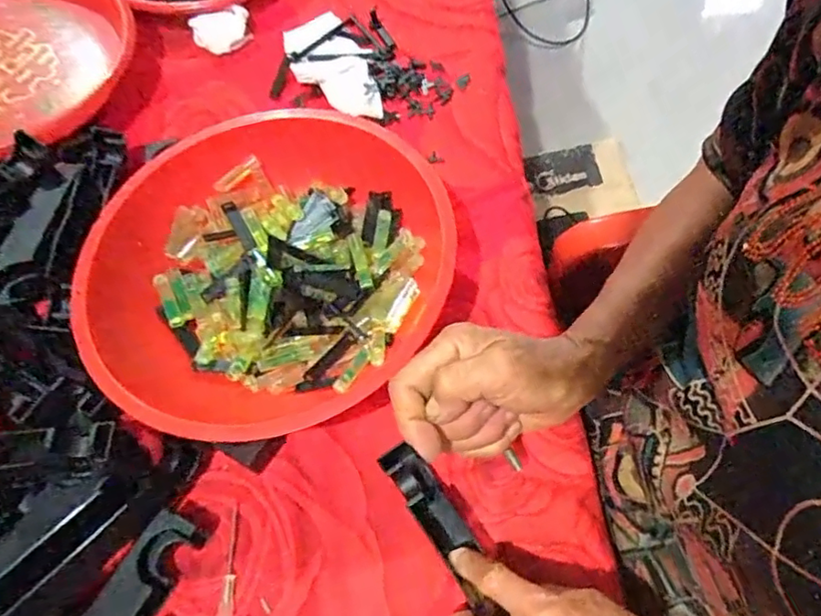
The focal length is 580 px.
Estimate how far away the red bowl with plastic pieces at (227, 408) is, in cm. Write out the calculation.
Endpoints: (71, 282), (454, 279)
Real size ~ 26.7 cm
Size in pixels = sqrt((454 - 71)**2 + (282 - 279)**2) = 383 px
Depth = focal length * real size / size in pixels = 580 * 26.7 / 383 = 40.4 cm
